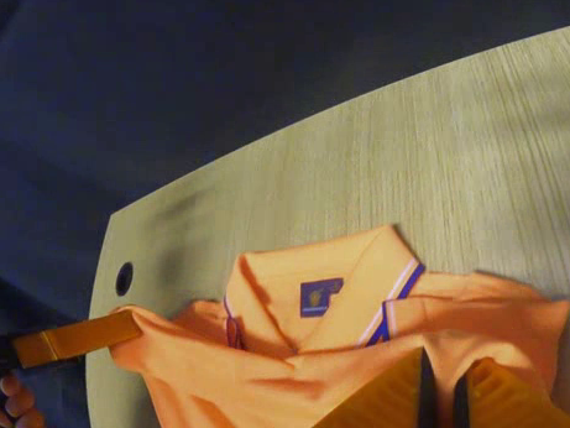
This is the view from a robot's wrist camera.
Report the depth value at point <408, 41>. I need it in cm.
27 centimetres
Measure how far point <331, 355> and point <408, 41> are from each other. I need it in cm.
26 centimetres
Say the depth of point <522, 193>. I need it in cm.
21 centimetres
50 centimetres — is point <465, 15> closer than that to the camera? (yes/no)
yes
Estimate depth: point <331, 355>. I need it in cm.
22 centimetres
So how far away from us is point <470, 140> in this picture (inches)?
10 inches
